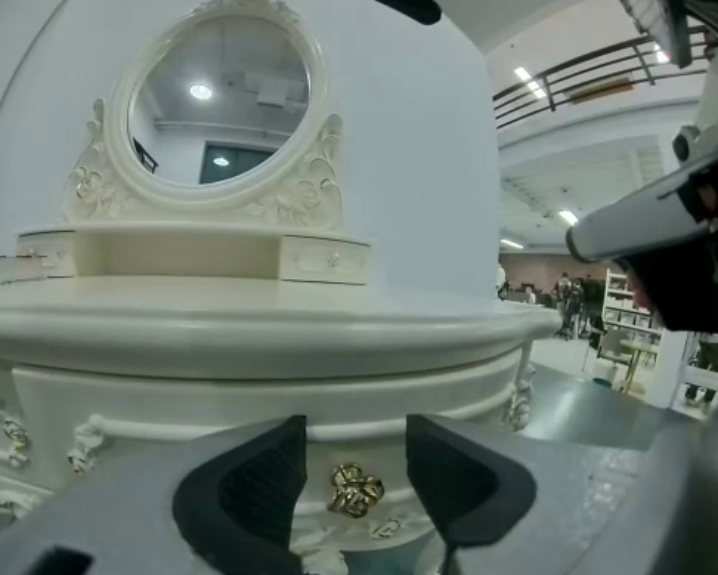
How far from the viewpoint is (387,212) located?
0.60m

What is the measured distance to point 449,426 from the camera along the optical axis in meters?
0.07

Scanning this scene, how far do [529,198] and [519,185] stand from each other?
1.756 ft

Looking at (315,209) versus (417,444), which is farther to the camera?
(315,209)

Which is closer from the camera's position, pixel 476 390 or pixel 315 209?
pixel 476 390

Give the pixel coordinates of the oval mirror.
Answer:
[222, 90]

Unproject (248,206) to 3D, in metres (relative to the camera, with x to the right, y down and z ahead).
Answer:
(-0.228, -0.173, 0.431)

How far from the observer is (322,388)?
0.308 feet

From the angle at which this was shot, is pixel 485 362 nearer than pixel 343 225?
Yes

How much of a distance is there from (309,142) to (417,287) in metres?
0.48

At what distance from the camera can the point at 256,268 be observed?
0.40m

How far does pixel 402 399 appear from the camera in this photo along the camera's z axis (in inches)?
3.90

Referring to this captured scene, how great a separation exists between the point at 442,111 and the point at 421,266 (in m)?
0.58

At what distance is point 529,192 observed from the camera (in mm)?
3702

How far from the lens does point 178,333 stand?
0.08 metres

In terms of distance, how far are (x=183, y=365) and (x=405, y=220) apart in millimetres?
631

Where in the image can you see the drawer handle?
(358, 491)

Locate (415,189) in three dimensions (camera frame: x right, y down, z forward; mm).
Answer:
(169, -295, 638)

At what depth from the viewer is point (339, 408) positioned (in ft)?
0.31
